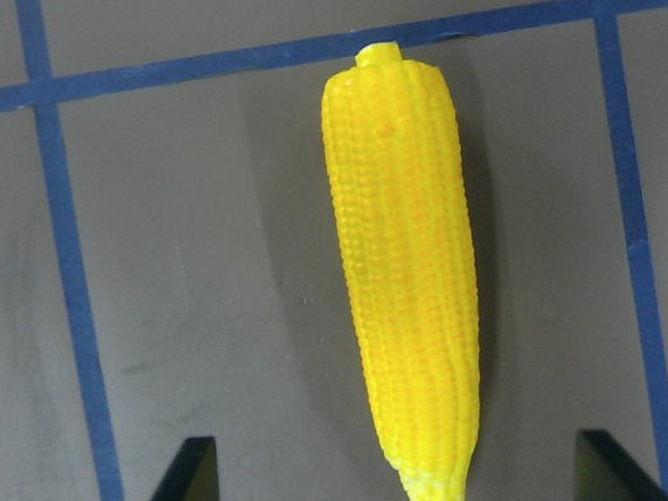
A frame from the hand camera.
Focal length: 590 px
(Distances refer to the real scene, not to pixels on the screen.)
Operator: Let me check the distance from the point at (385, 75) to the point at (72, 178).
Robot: 5.3 inches
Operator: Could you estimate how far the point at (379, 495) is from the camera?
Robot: 9.9 inches
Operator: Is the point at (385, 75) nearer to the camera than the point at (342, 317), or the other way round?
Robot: The point at (385, 75)
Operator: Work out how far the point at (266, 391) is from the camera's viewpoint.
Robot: 9.7 inches
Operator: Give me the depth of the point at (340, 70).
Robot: 9.4 inches
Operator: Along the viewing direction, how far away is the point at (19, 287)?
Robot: 9.6 inches
